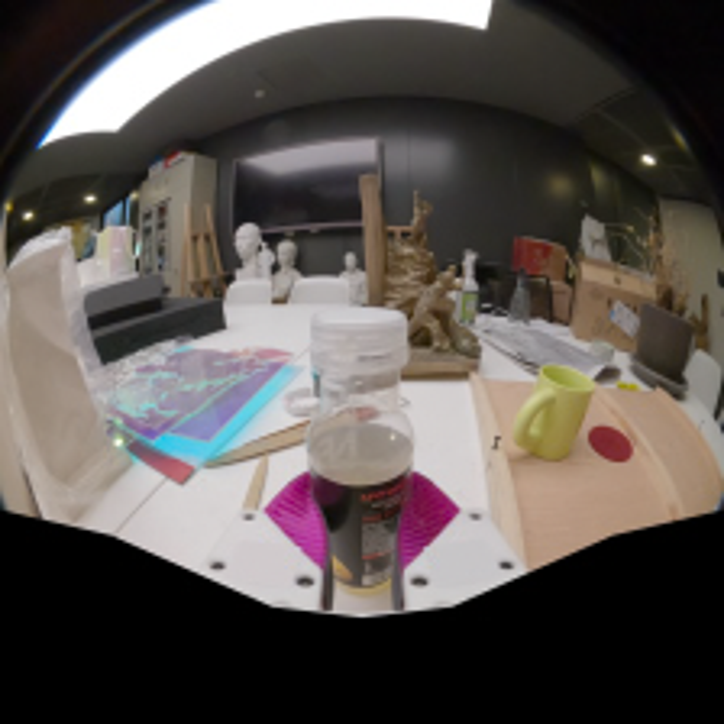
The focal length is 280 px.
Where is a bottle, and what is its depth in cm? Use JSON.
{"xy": [357, 437], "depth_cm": 9.3}
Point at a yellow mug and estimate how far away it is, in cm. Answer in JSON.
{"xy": [551, 418], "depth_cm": 25.9}
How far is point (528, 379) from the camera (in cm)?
49.1
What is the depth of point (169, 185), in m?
2.010
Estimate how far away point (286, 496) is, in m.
0.106
